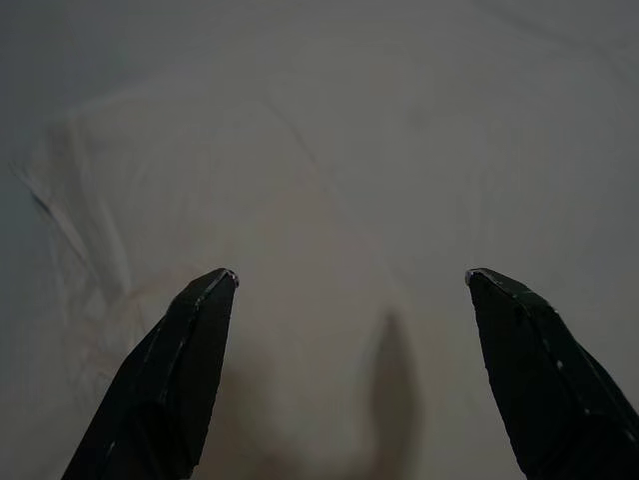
> Determine whether the surface at 206,372 is positioned farther from the camera than the surface at 121,452. (yes/no)
Yes.
> Determine whether the surface at 489,349 is positioned farther from the camera than the surface at 160,387. (yes/no)
Yes.
> Estimate the distance from the camera to the surface at 208,357.
9 cm.
> Estimate depth: the surface at 171,347.
7 cm.
> distance camera the surface at 501,349
9 cm.
